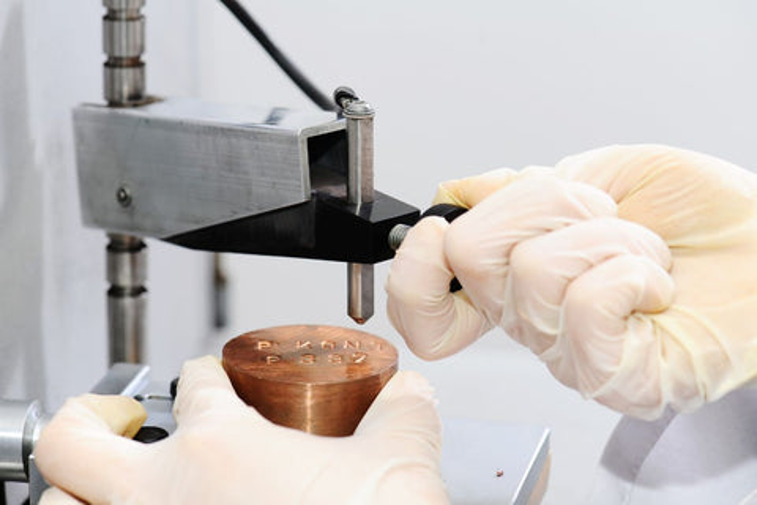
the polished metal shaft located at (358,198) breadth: 1 cm.
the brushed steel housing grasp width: 5 cm.
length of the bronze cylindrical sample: 6 cm.
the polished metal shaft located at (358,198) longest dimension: 8 cm.
